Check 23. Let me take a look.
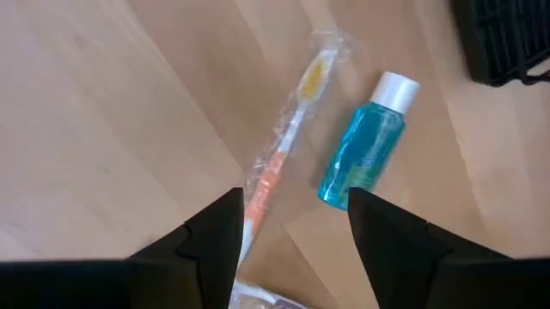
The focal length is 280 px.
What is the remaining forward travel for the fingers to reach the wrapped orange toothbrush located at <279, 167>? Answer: 7.3 centimetres
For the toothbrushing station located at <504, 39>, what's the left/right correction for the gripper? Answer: right by 13.3 centimetres
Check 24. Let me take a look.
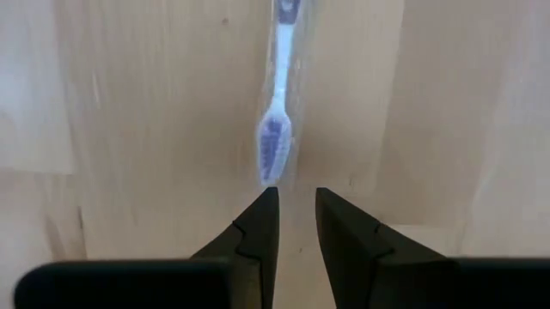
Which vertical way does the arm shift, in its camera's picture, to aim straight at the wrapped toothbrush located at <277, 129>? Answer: up
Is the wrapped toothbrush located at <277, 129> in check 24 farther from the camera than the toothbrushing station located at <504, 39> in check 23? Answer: no
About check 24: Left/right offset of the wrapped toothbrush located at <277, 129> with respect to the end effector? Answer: left by 0.9 centimetres
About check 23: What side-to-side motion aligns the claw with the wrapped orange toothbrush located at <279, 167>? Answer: left by 0.7 centimetres
